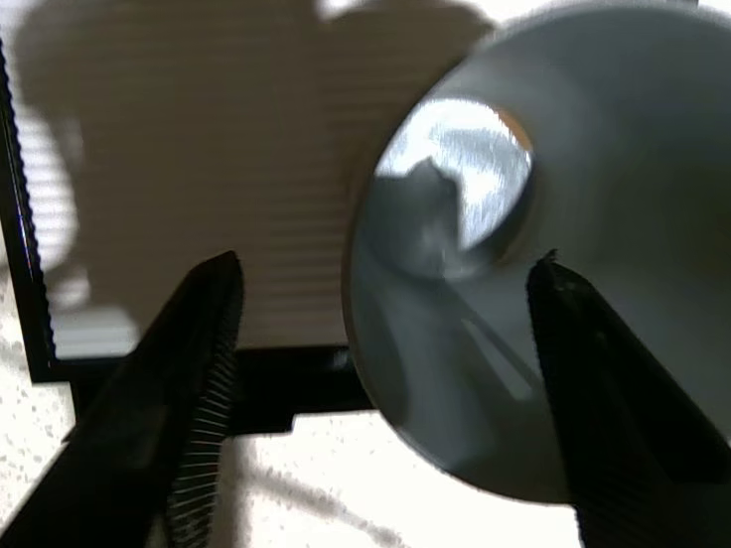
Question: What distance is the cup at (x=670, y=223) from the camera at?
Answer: 14.1 centimetres

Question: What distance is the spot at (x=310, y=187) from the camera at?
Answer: 21.0 centimetres

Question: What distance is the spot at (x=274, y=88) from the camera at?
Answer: 20.5 centimetres

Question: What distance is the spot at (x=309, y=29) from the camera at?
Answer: 20.4 centimetres

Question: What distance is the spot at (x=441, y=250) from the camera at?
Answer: 21.2 centimetres

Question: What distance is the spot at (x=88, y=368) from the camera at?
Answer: 21.2 centimetres

